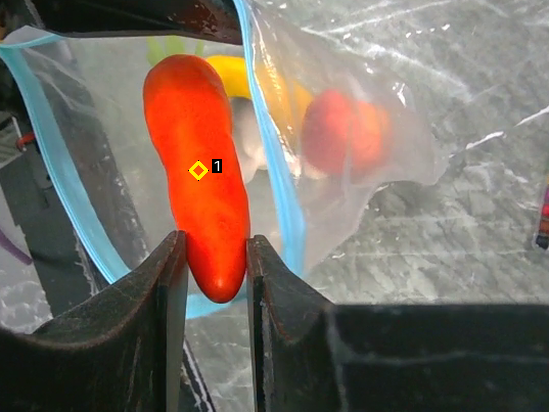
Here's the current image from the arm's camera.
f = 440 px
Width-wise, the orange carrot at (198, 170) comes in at 2.6 centimetres.
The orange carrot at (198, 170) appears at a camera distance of 15.1 centimetres.
